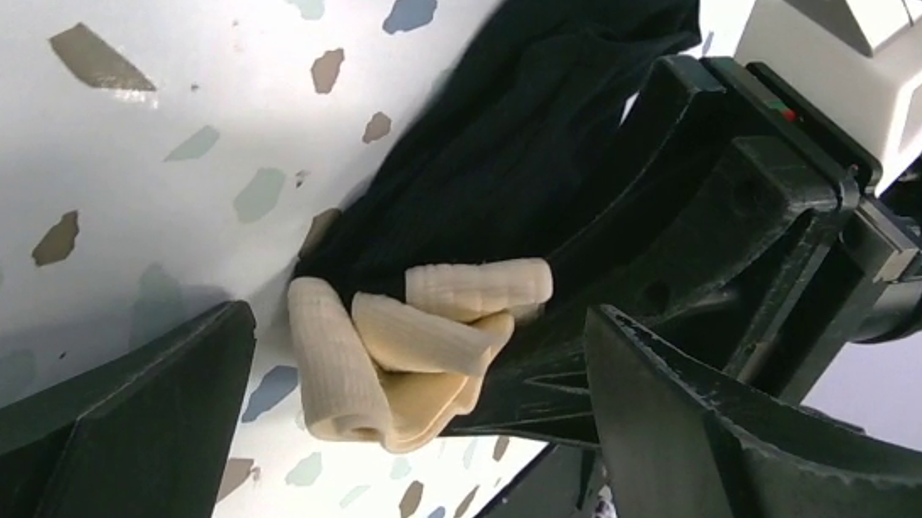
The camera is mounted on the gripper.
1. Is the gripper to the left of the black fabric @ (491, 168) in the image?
yes
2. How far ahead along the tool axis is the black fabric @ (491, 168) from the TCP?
Roughly 2 in ahead of the tips.
